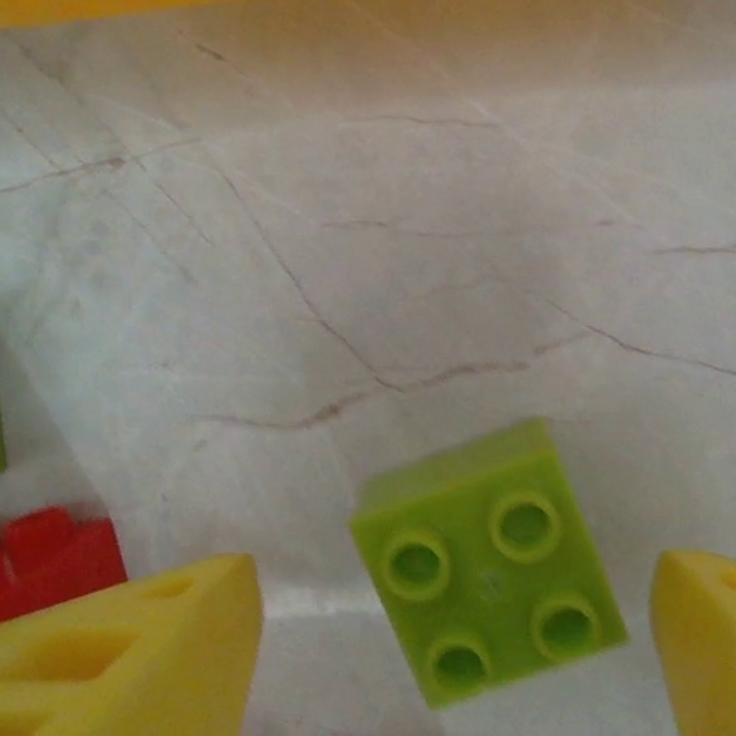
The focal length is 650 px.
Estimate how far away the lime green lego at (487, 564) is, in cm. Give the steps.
Real size ~ 3.0 cm
Endpoints: (384, 605), (587, 526)
Apparent size = sqrt((587 - 384)**2 + (605 - 526)**2) = 218 px
Depth = focal length * real size / apparent size = 650 * 3.0 / 218 = 8.9 cm
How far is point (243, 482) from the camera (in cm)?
11.2
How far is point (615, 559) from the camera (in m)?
0.11
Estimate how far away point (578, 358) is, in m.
0.11
